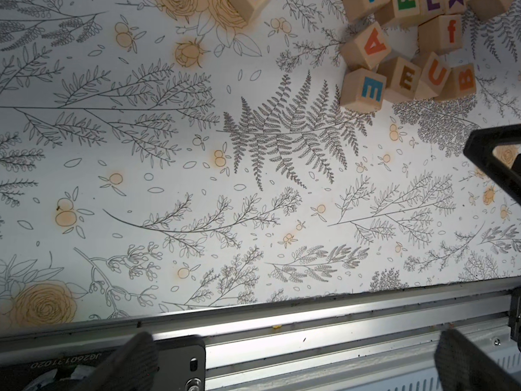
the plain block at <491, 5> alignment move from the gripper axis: 21.6cm right; 10.3cm up
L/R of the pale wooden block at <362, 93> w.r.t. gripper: right
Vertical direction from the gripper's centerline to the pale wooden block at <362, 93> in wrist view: up
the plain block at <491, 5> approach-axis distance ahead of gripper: 29.8cm
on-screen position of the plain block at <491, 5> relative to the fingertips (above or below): above
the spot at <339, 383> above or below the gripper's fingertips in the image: below
